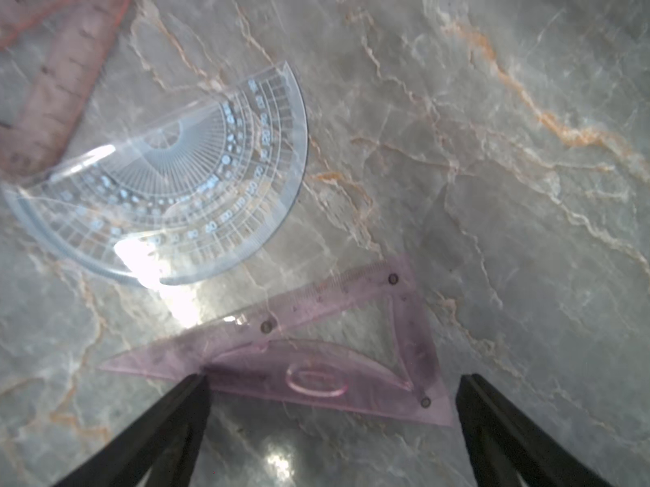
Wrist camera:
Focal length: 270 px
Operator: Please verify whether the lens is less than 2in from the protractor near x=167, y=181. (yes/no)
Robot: no
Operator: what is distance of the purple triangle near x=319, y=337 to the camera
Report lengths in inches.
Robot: 4.2in
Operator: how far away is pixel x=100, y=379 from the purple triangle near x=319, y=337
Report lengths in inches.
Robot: 3.1in
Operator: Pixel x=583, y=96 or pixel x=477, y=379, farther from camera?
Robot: pixel x=583, y=96
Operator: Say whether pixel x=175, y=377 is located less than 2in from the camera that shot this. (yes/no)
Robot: no
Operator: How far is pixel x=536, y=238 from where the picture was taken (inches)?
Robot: 4.7in
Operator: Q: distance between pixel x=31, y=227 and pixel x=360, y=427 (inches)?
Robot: 5.4in
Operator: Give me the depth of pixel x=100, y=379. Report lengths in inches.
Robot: 3.9in
